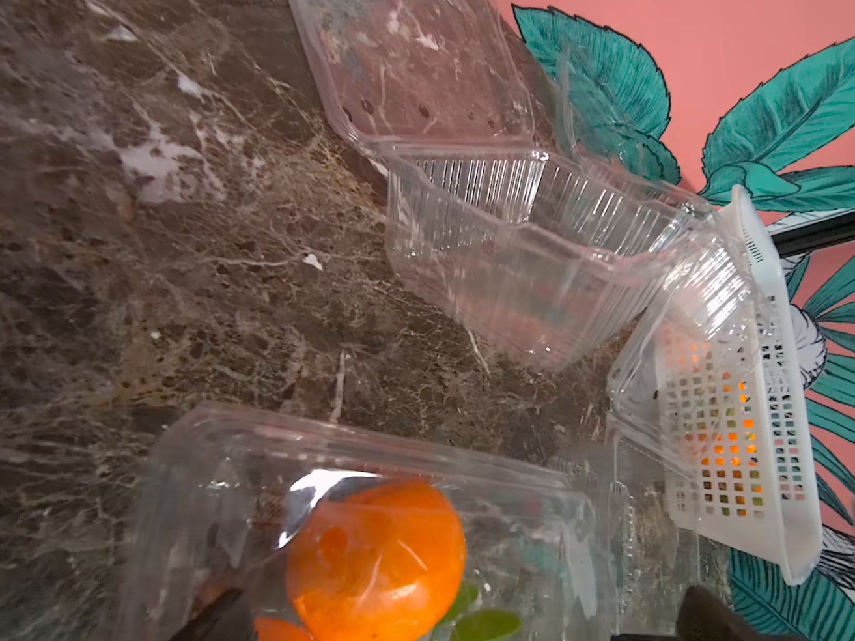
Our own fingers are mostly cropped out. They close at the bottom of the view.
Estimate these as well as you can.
I need the distance between the fingertips and the container at x=247, y=478. (in centimeters) Tell me briefly.
Answer: That's about 10.8 centimeters.
